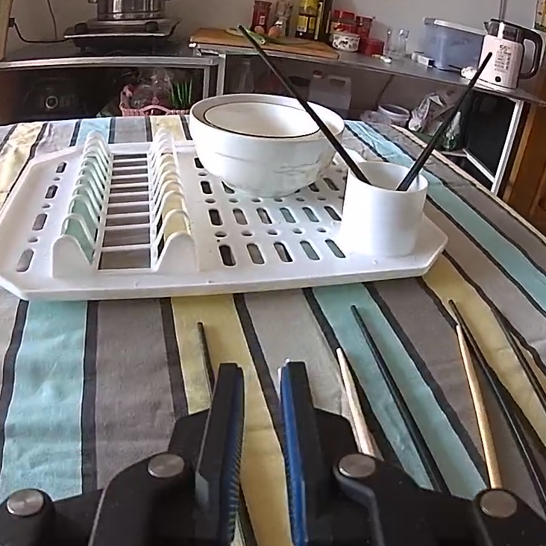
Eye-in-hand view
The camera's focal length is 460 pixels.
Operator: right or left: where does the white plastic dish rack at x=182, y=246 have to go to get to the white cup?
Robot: right
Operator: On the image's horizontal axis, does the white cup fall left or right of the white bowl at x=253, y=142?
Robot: right
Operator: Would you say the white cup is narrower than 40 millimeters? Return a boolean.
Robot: false
